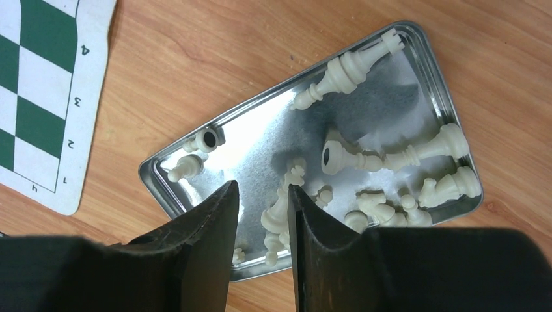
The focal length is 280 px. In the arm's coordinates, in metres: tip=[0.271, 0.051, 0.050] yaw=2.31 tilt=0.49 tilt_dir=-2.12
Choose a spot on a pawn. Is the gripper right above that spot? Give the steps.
Pawn: pixel (187, 169)
Spot straight below the gripper: (272, 160)
Offset right in the picture ~ -0.055 m
Offset up in the picture ~ -0.004 m
Picture right, in the arm's axes = (cos(yaw), sin(yaw)) = (cos(2.31), sin(2.31)) = (-0.674, 0.739)
Picture up, in the arm's axes = (-sin(yaw), cos(yaw)) = (-0.739, -0.674)
Move = offset right * picture right + offset up * picture up = -0.055 * (-0.674, 0.739) + (-0.004) * (-0.739, -0.674) = (0.040, -0.038) m
New position = tip + move = (0.271, 0.051) + (0.040, -0.038) = (0.311, 0.013) m
Distance to move = sqrt(0.040**2 + (-0.038)**2) = 0.055 m
Lined up (within 0.02 m)? 0.055 >= 0.02, so no
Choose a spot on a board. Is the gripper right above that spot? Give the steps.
Board: pixel (52, 29)
Spot straight below the gripper: (272, 160)
Offset right in the picture ~ -0.137 m
Offset up in the picture ~ 0.081 m
Picture right, in the arm's axes = (cos(yaw), sin(yaw)) = (cos(2.31), sin(2.31)) = (-0.674, 0.739)
Picture up, in the arm's axes = (-sin(yaw), cos(yaw)) = (-0.739, -0.674)
Move = offset right * picture right + offset up * picture up = -0.137 * (-0.674, 0.739) + 0.081 * (-0.739, -0.674) = (0.032, -0.156) m
New position = tip + move = (0.271, 0.051) + (0.032, -0.156) = (0.303, -0.105) m
Distance to move = sqrt(0.032**2 + (-0.156)**2) = 0.159 m
Lined up (within 0.02 m)? 0.159 >= 0.02, so no
